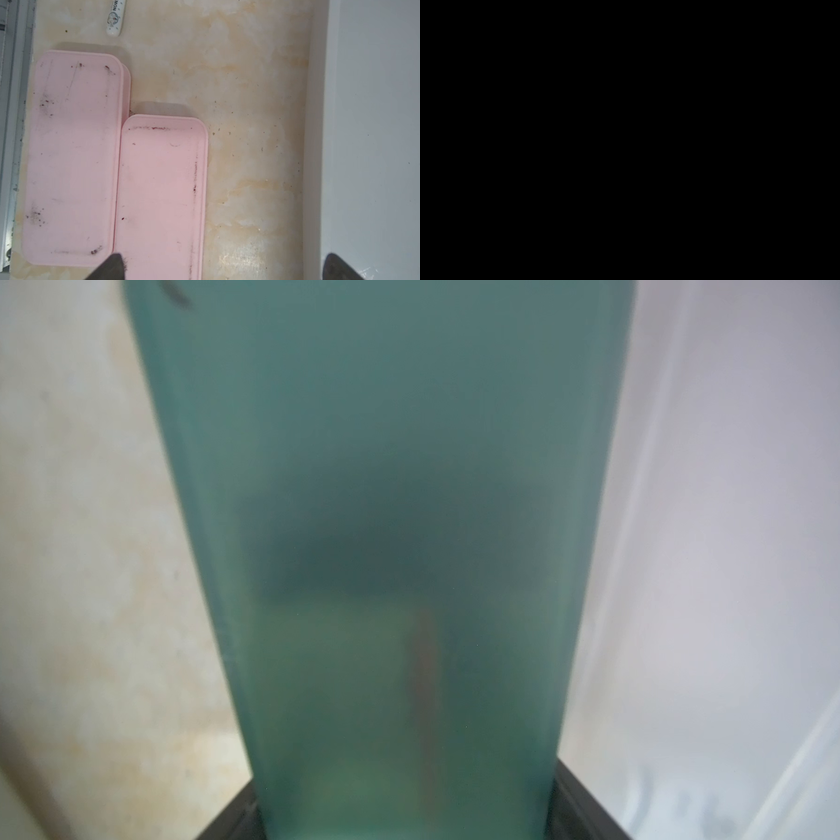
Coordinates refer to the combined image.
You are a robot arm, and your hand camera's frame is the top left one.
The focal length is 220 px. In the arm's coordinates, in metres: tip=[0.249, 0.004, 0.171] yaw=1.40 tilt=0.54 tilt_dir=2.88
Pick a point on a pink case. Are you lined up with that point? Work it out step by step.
Pink case: pixel (163, 215)
Spot straight below the gripper: (209, 189)
Gap right in the image ~ -0.047 m
Gap up in the image ~ -0.019 m
Image right, in the arm's axes = (cos(yaw), sin(yaw)) = (cos(1.40), sin(1.40)) = (0.170, 0.985)
Image up, in the arm's axes = (-sin(yaw), cos(yaw)) = (-0.985, 0.170)
Move = gap right * image right + gap up * image up = -0.047 * (0.170, 0.985) + (-0.019) * (-0.985, 0.170) = (0.011, -0.050) m
Target = tip + move = (0.249, 0.004) + (0.011, -0.050) = (0.260, -0.046) m
Distance to move = sqrt(0.011**2 + (-0.050)**2) = 0.051 m
Lined up (within 0.02 m)? 0.051 >= 0.02, so no
